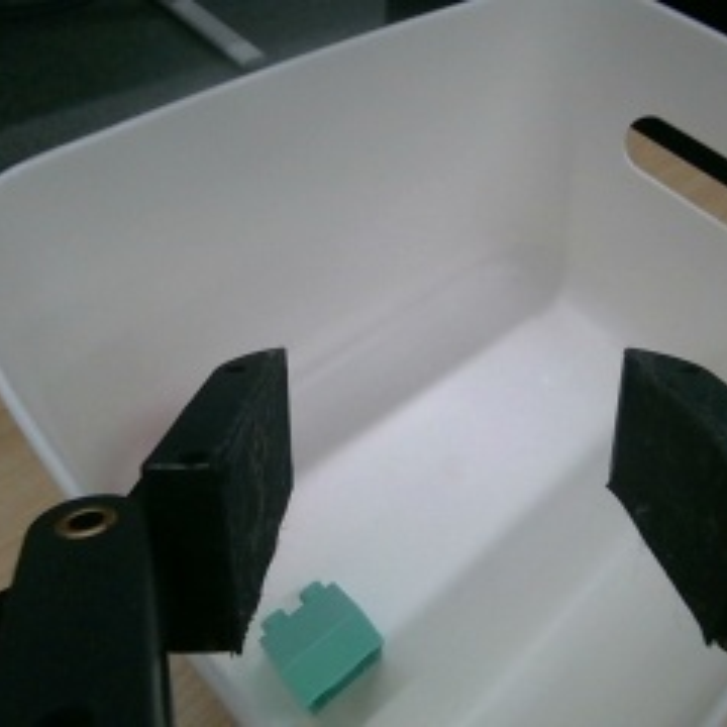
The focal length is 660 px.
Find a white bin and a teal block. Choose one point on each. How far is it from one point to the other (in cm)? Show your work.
White bin: pixel (383, 210), depth: about 27.1 cm
Teal block: pixel (322, 640), depth: about 21.5 cm
Gap across the image: about 15.5 cm
Depth gap = 27.1 - 21.5 = 5.6 cm
Distance = sqrt(gap across the image^2 + depth gap^2) = sqrt(15.5^2 + 5.6^2) = 16.5 cm
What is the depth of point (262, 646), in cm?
21.5
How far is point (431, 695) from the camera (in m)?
0.228
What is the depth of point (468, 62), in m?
0.248
